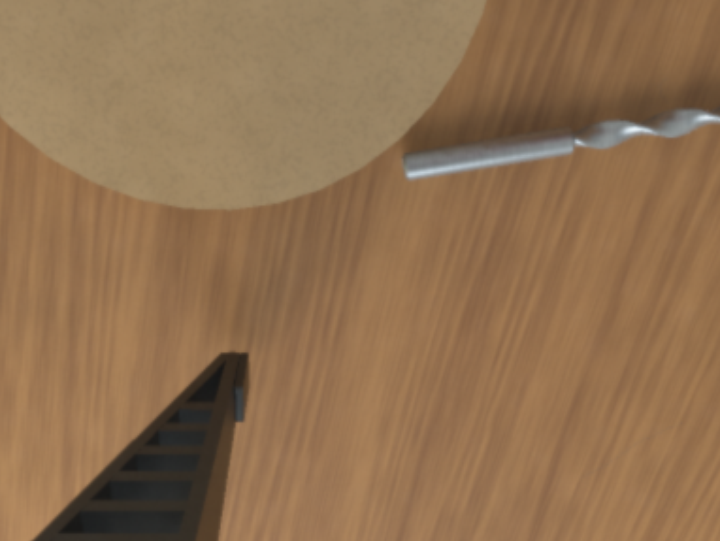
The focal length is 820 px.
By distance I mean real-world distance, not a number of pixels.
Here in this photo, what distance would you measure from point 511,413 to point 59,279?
0.310 feet

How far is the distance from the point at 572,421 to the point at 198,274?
8.3 centimetres

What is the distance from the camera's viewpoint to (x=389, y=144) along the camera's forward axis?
0.144m

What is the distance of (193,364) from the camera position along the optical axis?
16.2 cm

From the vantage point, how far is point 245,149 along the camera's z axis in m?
0.143

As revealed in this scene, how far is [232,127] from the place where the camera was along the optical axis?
0.465 ft

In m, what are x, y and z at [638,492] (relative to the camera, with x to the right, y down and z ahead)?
(0.061, 0.049, 0.179)

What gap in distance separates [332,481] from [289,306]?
42 mm

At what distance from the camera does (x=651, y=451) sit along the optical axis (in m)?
0.176

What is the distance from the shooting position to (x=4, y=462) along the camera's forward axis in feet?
0.551

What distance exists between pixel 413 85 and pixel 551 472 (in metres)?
0.089

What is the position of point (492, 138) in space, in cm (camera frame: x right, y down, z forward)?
(2.4, -2.4, 14.9)

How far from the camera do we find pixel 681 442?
17.5 cm

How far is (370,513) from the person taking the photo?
0.178 meters

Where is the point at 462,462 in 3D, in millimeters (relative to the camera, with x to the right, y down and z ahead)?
(22, 41, 174)

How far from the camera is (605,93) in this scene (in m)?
0.147
